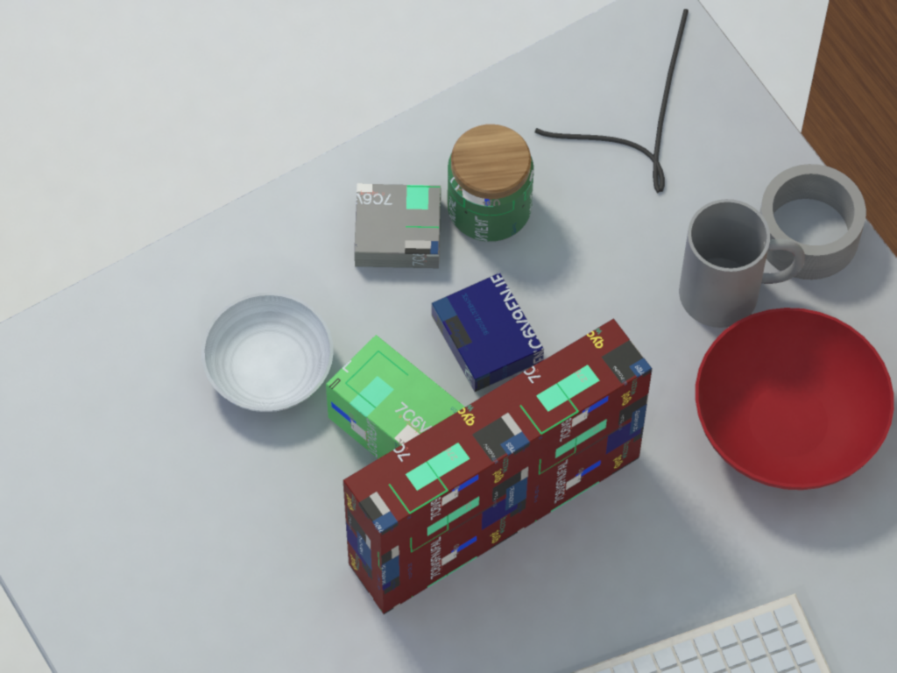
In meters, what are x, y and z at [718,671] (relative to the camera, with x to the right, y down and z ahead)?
(0.235, 0.291, 2.633)

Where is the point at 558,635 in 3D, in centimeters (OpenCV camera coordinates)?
(9.7, 26.3, 266.2)

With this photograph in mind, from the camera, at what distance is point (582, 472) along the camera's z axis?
267.9 centimetres

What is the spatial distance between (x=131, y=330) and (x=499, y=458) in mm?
438

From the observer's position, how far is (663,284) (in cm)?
281.9

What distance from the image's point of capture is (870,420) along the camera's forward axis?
273.0 centimetres

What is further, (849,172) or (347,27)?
(347,27)

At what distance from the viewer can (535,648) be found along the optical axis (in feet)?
8.717

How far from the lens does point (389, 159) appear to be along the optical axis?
2.878m

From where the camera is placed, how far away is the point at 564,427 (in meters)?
2.562

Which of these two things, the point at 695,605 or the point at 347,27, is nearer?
the point at 695,605

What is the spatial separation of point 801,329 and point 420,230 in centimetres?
36.3

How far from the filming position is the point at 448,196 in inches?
111.14

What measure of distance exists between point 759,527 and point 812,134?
881 millimetres

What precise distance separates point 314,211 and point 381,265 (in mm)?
87

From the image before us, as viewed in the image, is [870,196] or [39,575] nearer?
[39,575]

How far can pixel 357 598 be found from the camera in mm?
2677
